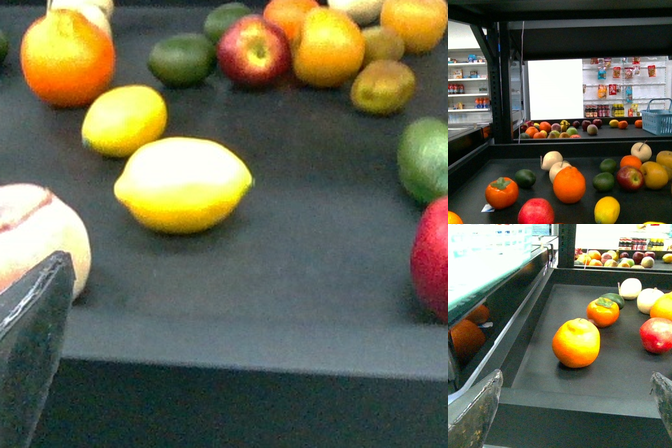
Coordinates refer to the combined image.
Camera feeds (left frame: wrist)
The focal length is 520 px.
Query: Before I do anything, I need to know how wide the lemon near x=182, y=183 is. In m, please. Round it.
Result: 0.08
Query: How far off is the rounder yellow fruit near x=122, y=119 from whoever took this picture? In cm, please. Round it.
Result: 46
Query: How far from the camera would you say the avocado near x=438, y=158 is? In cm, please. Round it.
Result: 39
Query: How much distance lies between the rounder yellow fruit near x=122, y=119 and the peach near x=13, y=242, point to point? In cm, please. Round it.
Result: 20
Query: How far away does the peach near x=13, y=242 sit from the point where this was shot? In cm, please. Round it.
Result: 27
